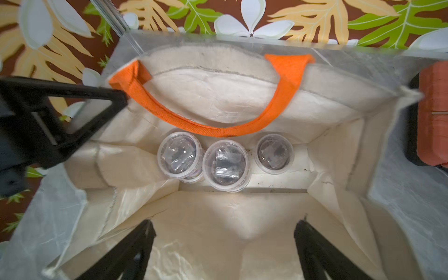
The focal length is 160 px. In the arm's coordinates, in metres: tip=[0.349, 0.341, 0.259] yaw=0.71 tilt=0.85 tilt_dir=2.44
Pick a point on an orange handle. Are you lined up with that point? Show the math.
Orange handle: pixel (128, 81)
Spot straight below the gripper: (243, 214)
Gap right in the picture ≈ -0.100 m
Gap up in the picture ≈ 0.122 m
Picture right, in the arm's axes = (cos(yaw), sin(yaw)) = (cos(0.71), sin(0.71)) = (0.758, 0.652)
Picture up, in the arm's axes = (-sin(yaw), cos(yaw)) = (-0.652, 0.758)
Move = gap right × picture right + gap up × picture up = -0.100 × (0.758, 0.652) + 0.122 × (-0.652, 0.758) = (-0.155, 0.027) m
New position = tip + move = (0.349, 0.341) + (-0.155, 0.027) = (0.194, 0.368) m
Length of the move = √((-0.155)² + 0.027²) = 0.157 m
Lined up (within 0.02 m)? 0.157 ≥ 0.02, so no
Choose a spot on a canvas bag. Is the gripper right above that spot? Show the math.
Canvas bag: pixel (213, 83)
Spot straight below the gripper: (243, 214)
Gap right in the picture ≈ -0.021 m
Gap up in the picture ≈ 0.140 m
Picture right, in the arm's axes = (cos(yaw), sin(yaw)) = (cos(0.71), sin(0.71)) = (0.758, 0.652)
Picture up, in the arm's axes = (-sin(yaw), cos(yaw)) = (-0.652, 0.758)
Move = gap right × picture right + gap up × picture up = -0.021 × (0.758, 0.652) + 0.140 × (-0.652, 0.758) = (-0.107, 0.092) m
New position = tip + move = (0.349, 0.341) + (-0.107, 0.092) = (0.242, 0.433) m
Length of the move = √((-0.107)² + 0.092²) = 0.141 m
Lined up (within 0.02 m)? 0.141 ≥ 0.02, so no
